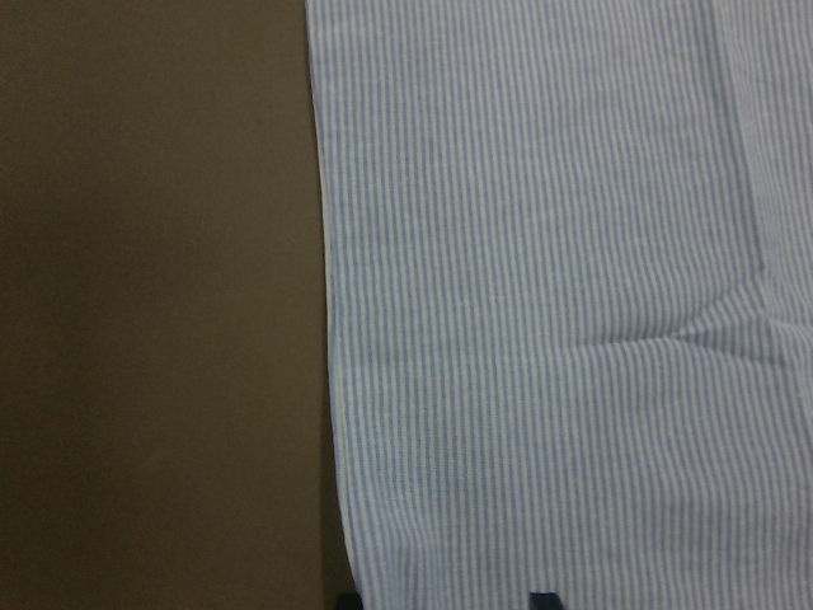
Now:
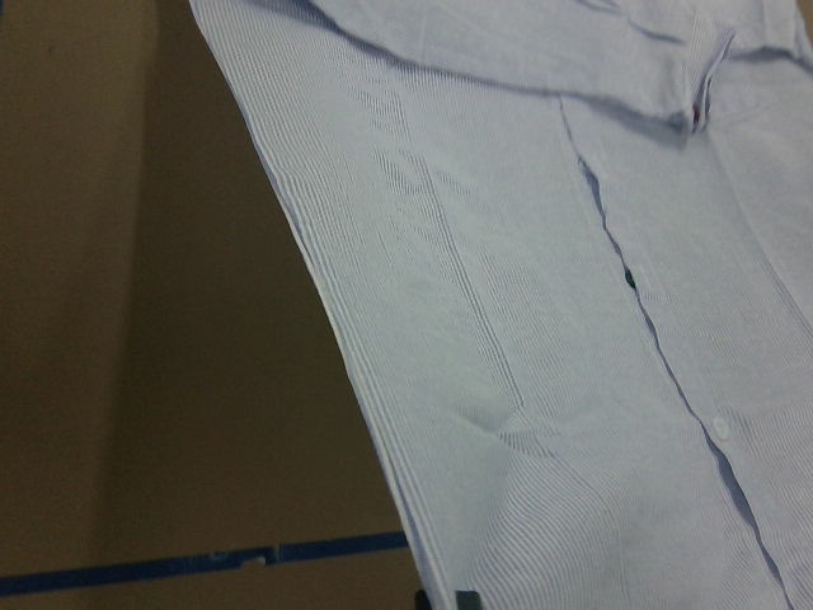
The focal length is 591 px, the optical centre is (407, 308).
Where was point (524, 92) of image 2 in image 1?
out of view
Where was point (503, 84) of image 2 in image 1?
out of view
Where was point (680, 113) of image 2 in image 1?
out of view
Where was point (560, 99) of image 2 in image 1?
out of view
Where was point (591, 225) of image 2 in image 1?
out of view
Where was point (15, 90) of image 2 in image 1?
out of view
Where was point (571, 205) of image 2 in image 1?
out of view
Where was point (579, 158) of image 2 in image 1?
out of view
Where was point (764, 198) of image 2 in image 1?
out of view
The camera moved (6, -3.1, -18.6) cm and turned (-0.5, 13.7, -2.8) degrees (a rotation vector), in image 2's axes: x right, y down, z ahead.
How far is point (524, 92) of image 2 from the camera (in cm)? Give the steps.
Match in image 1: out of view, so can't triangulate
Depth by eye ≈ 39.6 cm
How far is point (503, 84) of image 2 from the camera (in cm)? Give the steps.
Match in image 1: out of view, so can't triangulate
Depth by eye ≈ 38.9 cm
